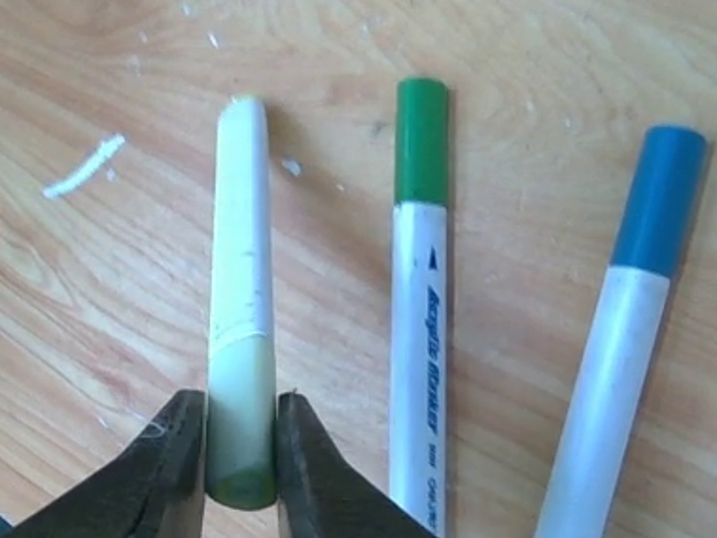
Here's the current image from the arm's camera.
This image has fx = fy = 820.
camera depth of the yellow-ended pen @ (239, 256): 17.4 cm
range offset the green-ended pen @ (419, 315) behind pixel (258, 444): 5.5 cm
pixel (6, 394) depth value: 24.7 cm
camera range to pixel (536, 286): 19.1 cm
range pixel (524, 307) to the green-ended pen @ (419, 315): 2.4 cm
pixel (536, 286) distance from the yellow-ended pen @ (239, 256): 6.8 cm
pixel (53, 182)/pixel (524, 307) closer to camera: Pixel (524, 307)
